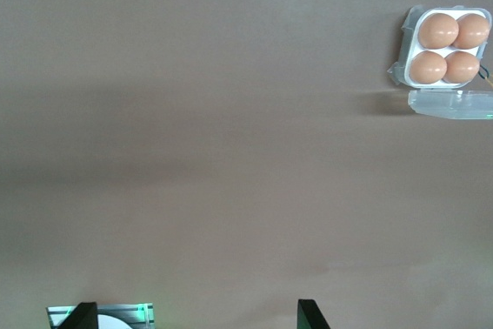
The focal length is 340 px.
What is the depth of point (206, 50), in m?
0.45
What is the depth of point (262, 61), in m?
0.47
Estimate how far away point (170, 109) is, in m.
0.48
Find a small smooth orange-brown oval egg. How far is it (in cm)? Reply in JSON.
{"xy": [439, 28], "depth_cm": 41.4}
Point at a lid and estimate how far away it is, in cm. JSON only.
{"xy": [445, 104], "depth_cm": 39.2}
